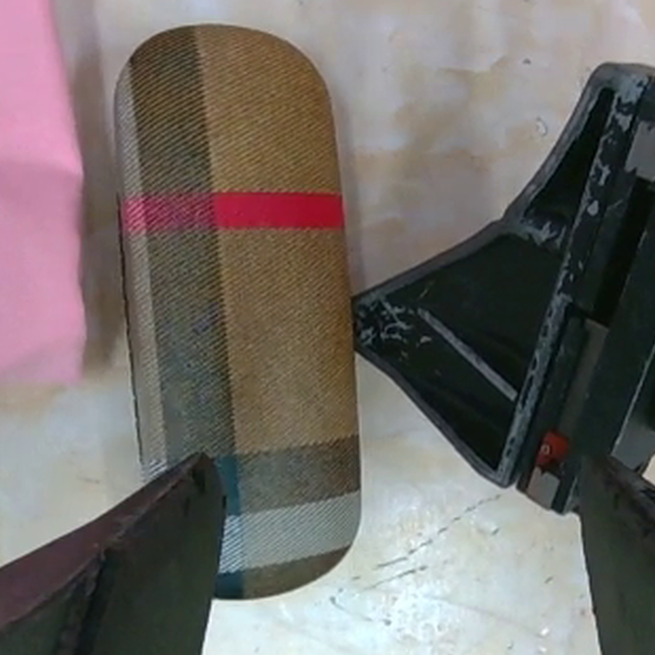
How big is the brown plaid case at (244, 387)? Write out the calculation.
Actual span ≈ 15.5 cm
Edge pixels: (219, 26), (259, 593)
Span in pixels = √((259 - 219)² + (593 - 26)²) = 568 px
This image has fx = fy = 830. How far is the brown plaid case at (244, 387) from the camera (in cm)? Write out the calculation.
Depth = focal length × actual span / span in pixels = 830 × 15.5 / 568 = 22.6 cm
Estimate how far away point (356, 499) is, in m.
0.24
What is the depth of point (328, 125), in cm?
23.5
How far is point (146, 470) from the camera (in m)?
0.22
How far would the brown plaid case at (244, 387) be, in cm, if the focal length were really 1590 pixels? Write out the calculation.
Depth = focal length × actual span / span in pixels = 1590 × 15.5 / 568 = 43.4 cm
